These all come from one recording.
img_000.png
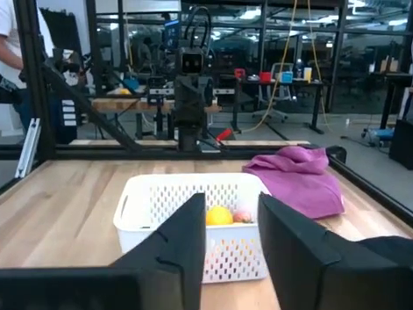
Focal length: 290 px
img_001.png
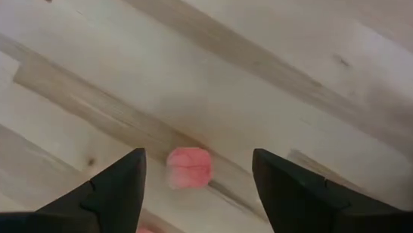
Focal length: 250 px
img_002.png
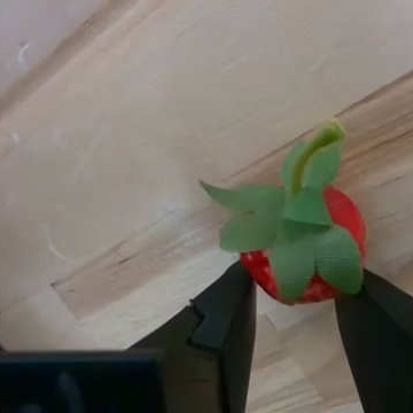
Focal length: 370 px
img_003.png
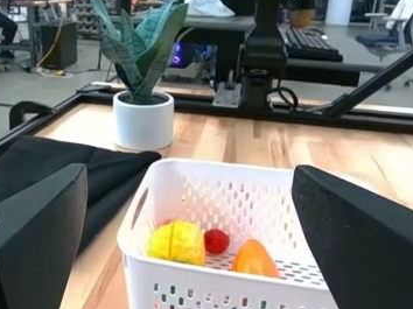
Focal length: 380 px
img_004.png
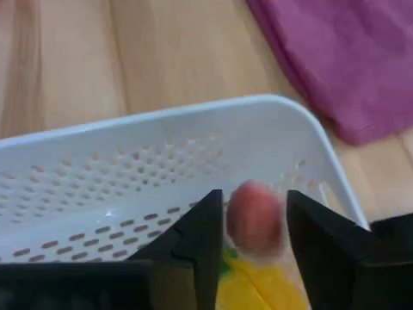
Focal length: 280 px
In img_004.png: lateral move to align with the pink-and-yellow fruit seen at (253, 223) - left by 0.4 centimeters
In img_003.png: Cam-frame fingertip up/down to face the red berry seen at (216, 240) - down
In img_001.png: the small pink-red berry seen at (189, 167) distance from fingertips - 4.3 centimeters
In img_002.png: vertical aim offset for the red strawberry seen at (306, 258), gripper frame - up by 1.6 centimeters
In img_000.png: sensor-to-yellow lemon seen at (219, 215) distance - 39.7 centimeters
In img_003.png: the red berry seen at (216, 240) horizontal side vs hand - right
